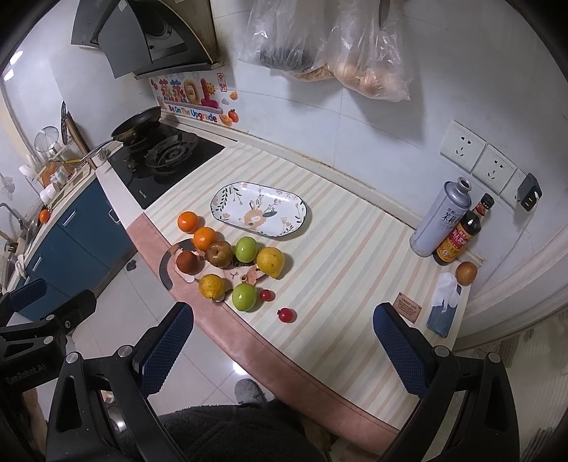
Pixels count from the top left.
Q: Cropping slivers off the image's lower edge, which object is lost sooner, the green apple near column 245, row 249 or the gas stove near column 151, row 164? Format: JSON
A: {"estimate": "the green apple"}
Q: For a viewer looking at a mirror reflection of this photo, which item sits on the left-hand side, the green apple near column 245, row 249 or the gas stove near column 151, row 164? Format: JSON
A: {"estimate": "the green apple"}
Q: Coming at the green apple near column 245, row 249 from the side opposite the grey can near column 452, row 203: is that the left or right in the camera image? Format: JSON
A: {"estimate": "left"}
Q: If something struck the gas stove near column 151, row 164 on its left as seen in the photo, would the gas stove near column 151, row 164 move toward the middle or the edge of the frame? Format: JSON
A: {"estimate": "the middle"}
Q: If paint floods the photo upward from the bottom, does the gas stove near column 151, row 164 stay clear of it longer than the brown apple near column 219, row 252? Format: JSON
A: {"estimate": "yes"}
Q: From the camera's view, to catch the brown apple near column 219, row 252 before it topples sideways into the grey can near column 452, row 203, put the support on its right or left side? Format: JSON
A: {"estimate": "right"}
